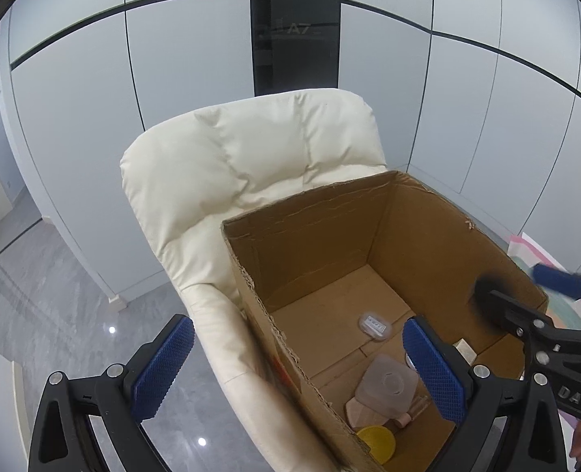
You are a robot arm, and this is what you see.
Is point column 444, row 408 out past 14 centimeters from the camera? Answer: No
